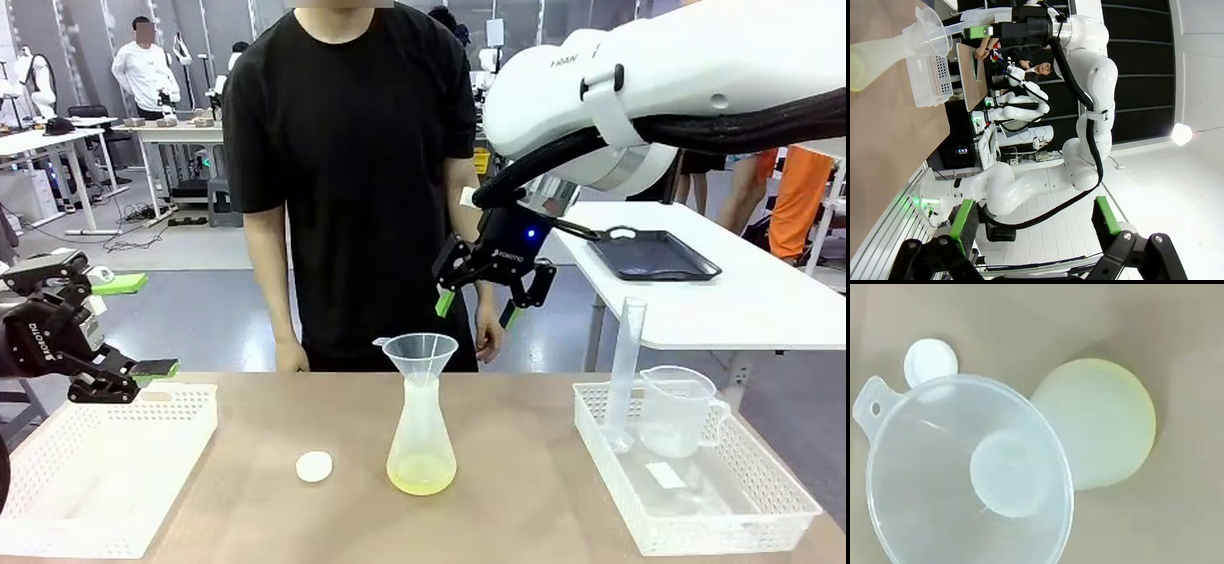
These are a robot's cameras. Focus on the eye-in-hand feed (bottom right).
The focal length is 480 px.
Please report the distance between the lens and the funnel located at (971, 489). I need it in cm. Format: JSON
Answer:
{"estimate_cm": 25.1}
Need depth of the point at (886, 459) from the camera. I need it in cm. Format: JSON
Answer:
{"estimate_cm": 21.3}
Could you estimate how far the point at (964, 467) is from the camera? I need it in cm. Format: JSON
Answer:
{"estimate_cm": 25.0}
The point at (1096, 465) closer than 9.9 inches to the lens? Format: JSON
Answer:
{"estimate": false}
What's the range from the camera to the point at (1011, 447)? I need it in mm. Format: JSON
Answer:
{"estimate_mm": 240}
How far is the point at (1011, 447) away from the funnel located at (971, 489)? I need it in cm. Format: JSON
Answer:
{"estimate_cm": 3.3}
